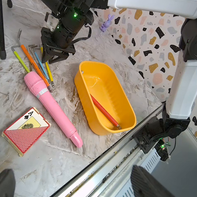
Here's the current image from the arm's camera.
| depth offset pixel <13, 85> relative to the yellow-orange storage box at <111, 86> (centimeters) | -21 |
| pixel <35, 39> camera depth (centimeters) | 46 |
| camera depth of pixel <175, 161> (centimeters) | 61 |
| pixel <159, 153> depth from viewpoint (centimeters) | 58 |
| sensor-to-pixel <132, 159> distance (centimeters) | 48 |
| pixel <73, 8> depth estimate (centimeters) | 31 |
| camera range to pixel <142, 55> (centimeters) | 86 |
